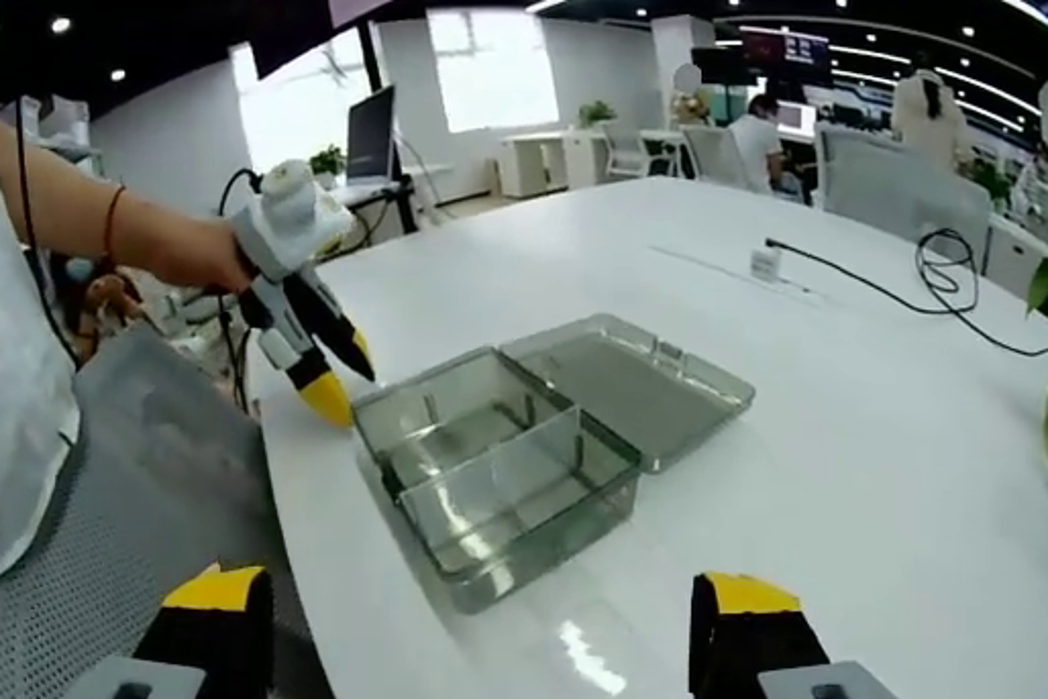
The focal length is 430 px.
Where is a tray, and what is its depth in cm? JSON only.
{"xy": [506, 479], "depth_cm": 24.1}
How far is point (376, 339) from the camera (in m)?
0.482
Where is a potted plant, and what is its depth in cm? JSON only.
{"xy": [329, 164], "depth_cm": 294.3}
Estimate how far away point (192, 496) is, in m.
0.244
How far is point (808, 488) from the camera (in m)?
0.214
